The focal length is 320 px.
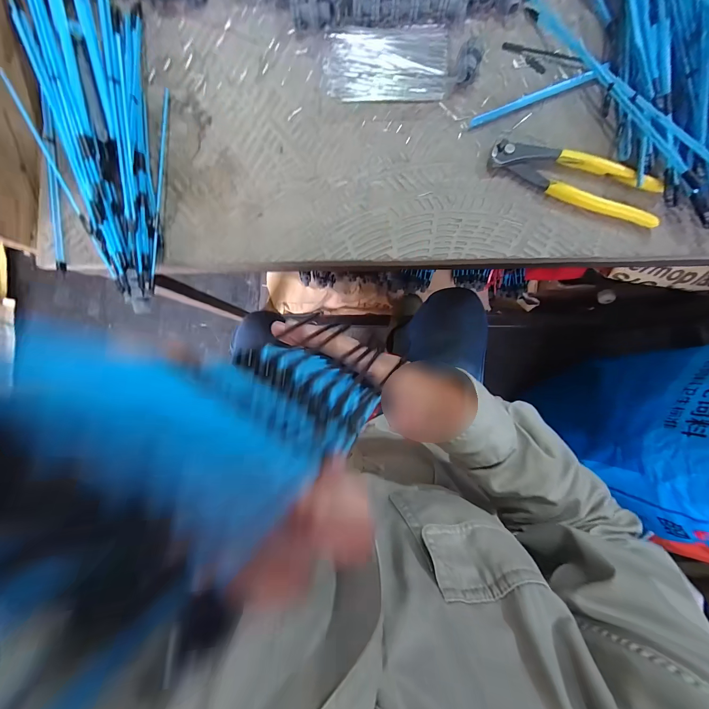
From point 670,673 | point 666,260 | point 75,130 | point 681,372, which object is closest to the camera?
point 670,673

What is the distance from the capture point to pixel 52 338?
3.462 feet

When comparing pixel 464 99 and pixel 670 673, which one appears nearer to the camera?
pixel 670 673

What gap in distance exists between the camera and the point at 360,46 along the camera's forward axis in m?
0.32

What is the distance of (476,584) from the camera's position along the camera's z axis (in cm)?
19.1

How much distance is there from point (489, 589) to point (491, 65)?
45.6cm

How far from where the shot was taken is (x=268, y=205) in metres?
0.32

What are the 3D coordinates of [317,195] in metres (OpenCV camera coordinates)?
(-0.038, -0.162, 0.321)

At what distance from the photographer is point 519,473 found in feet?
0.85

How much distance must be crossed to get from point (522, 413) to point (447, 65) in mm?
347

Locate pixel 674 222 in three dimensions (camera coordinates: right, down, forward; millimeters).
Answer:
(308, -127, 304)

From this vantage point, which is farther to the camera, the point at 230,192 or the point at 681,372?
the point at 681,372

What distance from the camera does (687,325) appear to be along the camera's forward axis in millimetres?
842

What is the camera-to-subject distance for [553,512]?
0.867 feet

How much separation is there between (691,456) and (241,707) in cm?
67.0

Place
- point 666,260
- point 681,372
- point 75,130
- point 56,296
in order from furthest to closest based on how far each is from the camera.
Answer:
1. point 56,296
2. point 681,372
3. point 666,260
4. point 75,130

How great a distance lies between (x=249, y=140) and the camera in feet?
1.07

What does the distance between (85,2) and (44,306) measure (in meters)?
1.17

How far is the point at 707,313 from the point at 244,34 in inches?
44.56

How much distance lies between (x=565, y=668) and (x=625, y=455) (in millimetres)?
596

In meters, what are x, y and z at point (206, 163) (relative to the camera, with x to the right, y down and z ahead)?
(-0.153, -0.197, 0.325)

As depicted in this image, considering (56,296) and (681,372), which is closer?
(681,372)

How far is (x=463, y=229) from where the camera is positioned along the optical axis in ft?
1.02
